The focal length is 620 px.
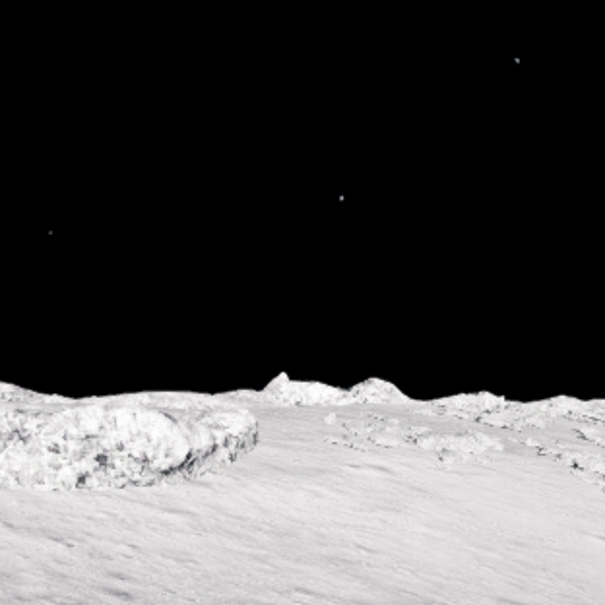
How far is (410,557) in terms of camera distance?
16.3 metres

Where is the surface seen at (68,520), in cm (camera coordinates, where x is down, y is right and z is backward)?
(568, -603, -1461)

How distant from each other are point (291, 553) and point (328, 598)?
276 cm

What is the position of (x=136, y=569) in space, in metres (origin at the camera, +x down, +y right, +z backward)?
(5.74, -3.53, -12.08)

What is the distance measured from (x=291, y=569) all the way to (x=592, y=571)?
9.50m

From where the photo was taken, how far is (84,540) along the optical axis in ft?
43.8

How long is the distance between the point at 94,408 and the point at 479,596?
1195 cm

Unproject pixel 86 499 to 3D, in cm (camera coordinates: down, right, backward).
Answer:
(573, -623, -1649)

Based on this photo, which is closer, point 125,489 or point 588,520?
point 125,489

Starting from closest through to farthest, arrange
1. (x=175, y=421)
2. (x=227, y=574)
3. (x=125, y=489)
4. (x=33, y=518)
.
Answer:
(x=227, y=574), (x=33, y=518), (x=125, y=489), (x=175, y=421)

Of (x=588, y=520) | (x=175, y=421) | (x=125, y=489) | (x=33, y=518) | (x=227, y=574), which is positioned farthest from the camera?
(x=588, y=520)

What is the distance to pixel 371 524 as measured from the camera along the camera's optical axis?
730 inches

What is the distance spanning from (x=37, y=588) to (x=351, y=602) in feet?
21.2

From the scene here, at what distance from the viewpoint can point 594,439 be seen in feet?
126

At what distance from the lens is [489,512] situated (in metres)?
21.6

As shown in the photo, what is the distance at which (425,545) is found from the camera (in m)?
17.5

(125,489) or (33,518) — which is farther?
(125,489)

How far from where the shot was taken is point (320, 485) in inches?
847

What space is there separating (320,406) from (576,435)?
15959 mm

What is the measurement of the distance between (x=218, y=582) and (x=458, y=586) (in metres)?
6.33

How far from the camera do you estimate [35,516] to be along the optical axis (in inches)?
569

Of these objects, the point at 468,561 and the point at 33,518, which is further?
the point at 468,561

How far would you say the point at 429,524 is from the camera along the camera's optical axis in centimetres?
1938
